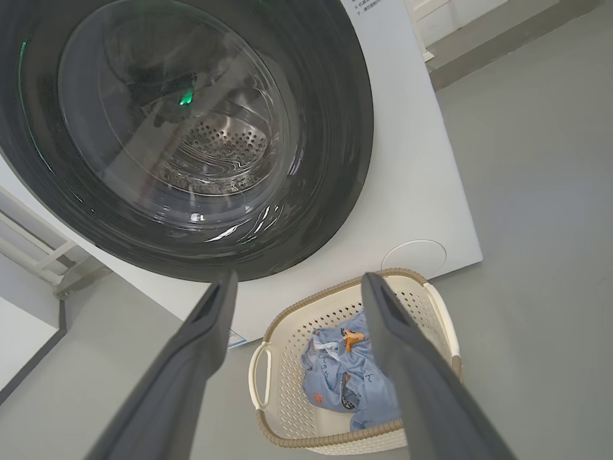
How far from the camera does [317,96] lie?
0.330 meters

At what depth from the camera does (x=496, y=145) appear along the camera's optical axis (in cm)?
73.7

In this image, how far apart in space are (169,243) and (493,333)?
49.6cm

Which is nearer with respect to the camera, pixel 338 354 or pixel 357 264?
pixel 338 354

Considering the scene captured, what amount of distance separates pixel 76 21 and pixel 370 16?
0.293 m

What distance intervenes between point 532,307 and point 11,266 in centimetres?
195.3

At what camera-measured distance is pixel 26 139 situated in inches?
14.11

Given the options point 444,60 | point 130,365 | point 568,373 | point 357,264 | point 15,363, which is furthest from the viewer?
point 15,363

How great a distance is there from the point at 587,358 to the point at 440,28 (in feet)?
3.767

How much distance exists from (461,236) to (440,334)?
0.514 feet

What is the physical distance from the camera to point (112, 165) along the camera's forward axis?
1.400ft

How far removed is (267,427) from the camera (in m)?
0.403

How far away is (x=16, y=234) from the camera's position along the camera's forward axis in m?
1.408

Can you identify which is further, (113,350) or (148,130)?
(113,350)

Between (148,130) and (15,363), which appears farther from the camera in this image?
(15,363)

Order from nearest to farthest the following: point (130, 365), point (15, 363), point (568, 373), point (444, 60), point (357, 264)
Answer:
point (568, 373) → point (357, 264) → point (130, 365) → point (444, 60) → point (15, 363)

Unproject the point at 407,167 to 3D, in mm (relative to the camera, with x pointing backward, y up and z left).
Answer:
(-419, 81, -132)

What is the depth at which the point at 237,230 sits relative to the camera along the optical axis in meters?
0.460

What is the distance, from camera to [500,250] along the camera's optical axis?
1.818 ft

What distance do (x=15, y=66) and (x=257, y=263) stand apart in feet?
1.195

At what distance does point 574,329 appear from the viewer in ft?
1.388

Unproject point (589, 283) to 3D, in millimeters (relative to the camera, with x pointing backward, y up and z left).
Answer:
(-451, -75, -396)

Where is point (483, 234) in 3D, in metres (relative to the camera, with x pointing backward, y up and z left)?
(-0.591, -0.009, -0.322)
